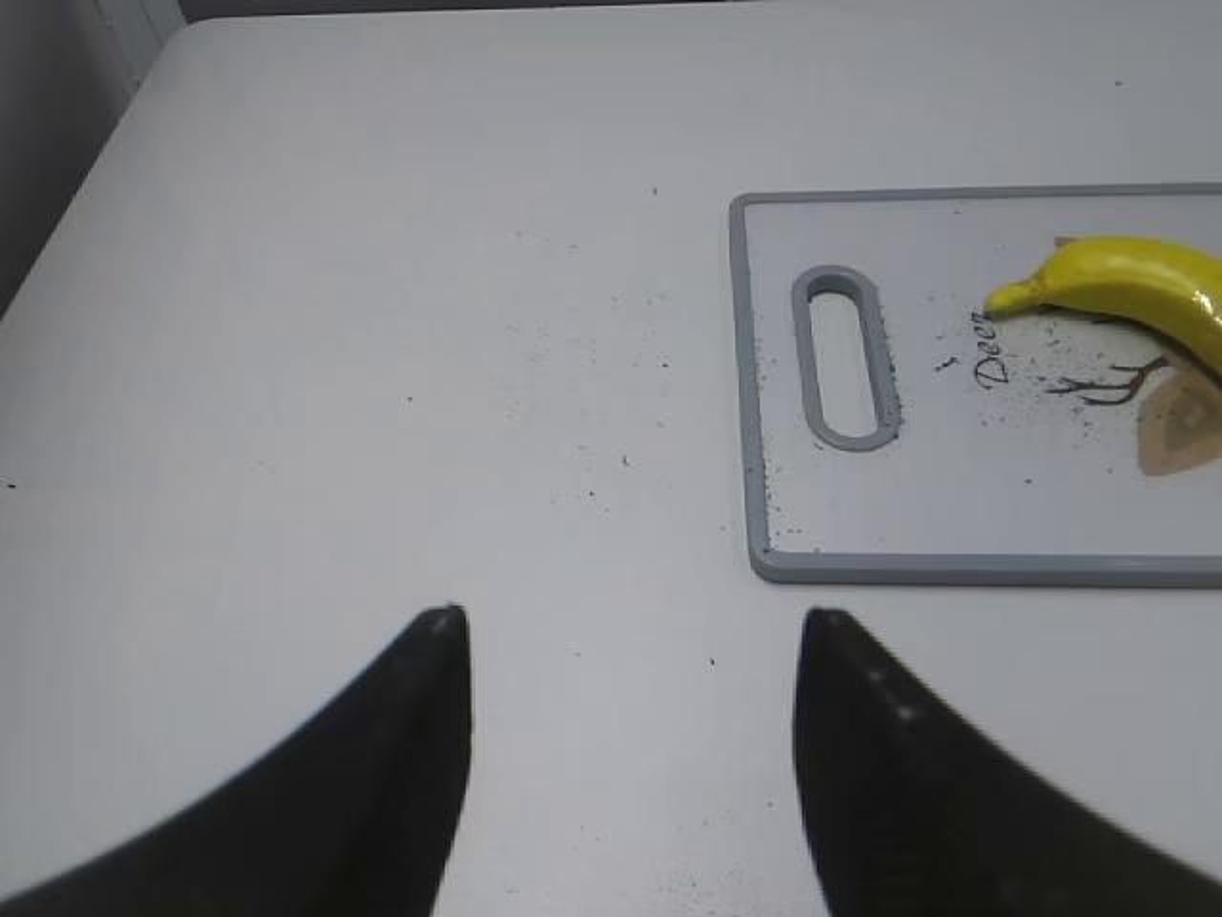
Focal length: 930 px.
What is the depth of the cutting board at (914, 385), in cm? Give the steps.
Physical size ≈ 17.9 cm
Edges: (739, 385), (1158, 385)
Apparent size = 1158 − 739 = 419 px
Distance from the camera = focal length × physical size / apparent size = 930 × 17.9 / 419 = 39.7 cm
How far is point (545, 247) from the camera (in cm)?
49.2
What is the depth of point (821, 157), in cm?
52.4
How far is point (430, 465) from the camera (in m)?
0.409
